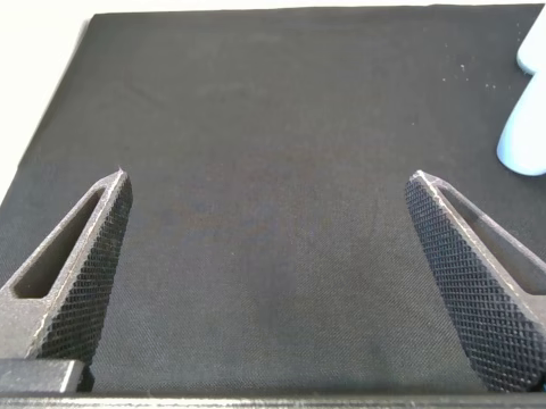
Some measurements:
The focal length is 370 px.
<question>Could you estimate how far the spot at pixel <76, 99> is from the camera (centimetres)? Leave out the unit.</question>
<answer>47</answer>
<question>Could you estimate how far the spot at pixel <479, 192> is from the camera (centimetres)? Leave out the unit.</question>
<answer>40</answer>
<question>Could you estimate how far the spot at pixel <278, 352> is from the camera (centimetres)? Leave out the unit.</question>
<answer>29</answer>
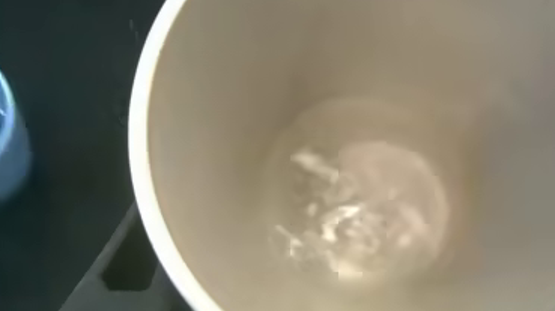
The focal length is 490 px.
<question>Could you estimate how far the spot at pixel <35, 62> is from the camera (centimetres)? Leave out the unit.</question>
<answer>36</answer>
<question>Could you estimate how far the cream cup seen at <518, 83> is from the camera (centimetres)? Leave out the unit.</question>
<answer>9</answer>
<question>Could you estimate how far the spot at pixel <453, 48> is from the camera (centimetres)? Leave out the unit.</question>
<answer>10</answer>
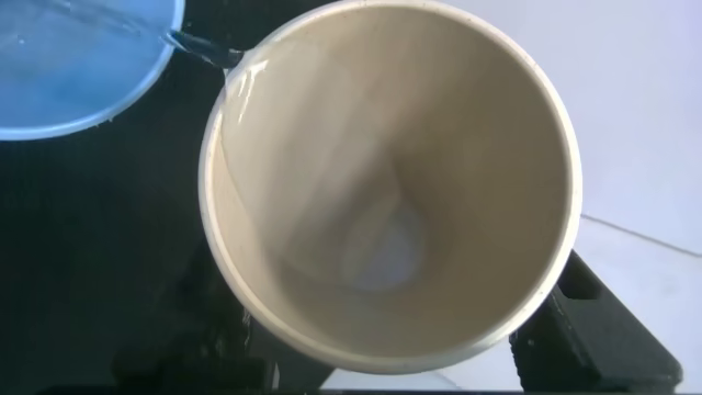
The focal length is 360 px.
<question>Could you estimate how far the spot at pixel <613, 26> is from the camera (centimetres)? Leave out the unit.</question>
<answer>39</answer>
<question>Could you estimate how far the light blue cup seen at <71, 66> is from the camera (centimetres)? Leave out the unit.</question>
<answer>11</answer>
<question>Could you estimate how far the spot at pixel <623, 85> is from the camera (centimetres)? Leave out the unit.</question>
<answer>39</answer>
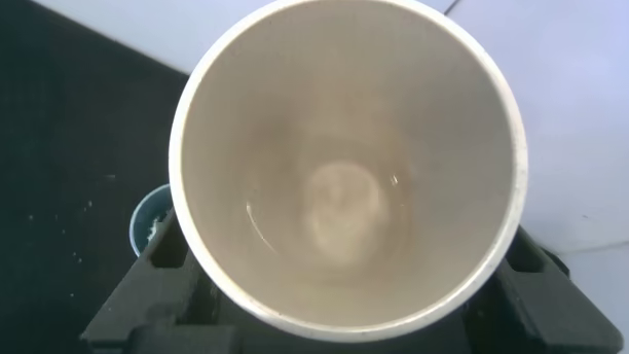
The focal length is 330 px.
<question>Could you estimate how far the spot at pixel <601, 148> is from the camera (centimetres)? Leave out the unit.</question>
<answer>34</answer>
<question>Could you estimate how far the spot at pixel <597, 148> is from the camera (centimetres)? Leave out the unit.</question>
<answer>34</answer>
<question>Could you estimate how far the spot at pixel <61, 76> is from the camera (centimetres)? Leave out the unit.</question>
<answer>36</answer>
